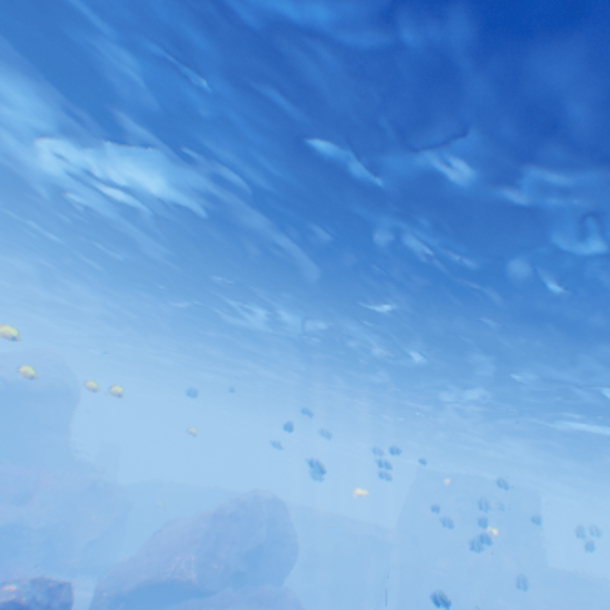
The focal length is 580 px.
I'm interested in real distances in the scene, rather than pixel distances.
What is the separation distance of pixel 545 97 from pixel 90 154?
11.6 m

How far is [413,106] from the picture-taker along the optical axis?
10.2 metres

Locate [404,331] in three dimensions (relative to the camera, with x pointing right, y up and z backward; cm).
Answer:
(378, -100, -2122)

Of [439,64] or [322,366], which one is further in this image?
[322,366]

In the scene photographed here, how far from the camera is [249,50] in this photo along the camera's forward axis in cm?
1048

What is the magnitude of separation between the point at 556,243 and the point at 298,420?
41.6 meters

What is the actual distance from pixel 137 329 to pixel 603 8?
31087mm

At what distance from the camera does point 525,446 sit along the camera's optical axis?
112 feet

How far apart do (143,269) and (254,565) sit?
1311 cm

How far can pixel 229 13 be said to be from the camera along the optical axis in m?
9.88

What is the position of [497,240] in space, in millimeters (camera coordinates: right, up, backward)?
(4560, 1509, -13264)

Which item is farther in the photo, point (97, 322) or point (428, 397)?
point (97, 322)

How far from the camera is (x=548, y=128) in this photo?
9517 mm

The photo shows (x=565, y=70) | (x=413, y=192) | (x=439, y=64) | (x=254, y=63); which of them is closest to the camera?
(x=565, y=70)

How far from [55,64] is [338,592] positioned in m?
33.4

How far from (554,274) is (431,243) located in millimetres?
3144

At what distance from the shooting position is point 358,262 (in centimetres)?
1690

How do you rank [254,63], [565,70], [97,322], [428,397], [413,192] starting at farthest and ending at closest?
1. [97,322]
2. [428,397]
3. [413,192]
4. [254,63]
5. [565,70]

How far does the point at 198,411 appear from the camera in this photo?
68.2 metres

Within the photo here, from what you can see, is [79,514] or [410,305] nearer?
[410,305]

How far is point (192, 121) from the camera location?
13.1 m

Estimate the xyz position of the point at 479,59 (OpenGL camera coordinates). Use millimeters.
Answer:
(2683, 3694, -8787)

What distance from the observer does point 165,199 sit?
1728 centimetres
